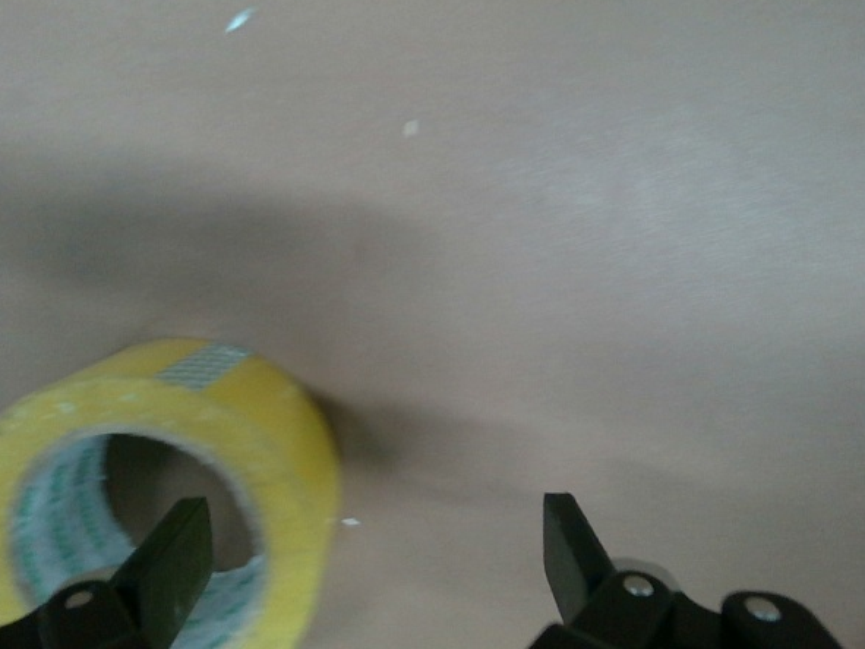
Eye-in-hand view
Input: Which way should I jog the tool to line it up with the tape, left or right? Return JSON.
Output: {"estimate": "left"}
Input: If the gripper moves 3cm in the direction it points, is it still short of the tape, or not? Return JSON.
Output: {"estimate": false}
